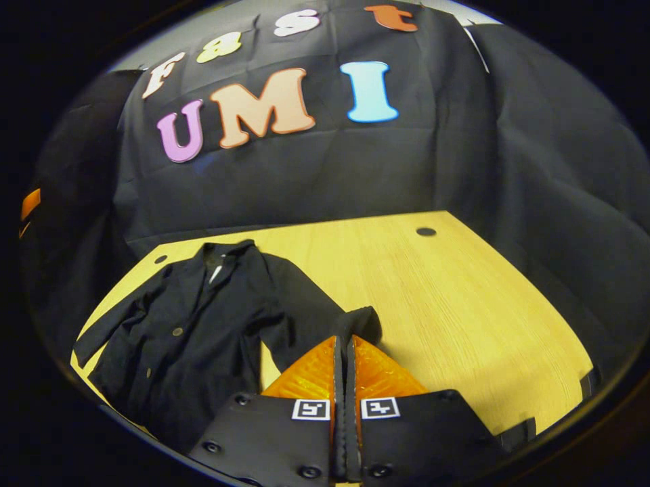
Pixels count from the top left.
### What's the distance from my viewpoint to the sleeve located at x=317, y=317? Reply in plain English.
Somewhere near 30.7 centimeters.

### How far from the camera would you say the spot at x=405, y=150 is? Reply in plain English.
It's roughly 65.2 centimeters from the lens.

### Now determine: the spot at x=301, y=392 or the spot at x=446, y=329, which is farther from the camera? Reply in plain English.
The spot at x=446, y=329 is further away.

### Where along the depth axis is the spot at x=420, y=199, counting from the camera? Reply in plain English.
That's 72.6 centimeters.

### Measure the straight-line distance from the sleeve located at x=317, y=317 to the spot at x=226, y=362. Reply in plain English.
15.2 centimeters or so.

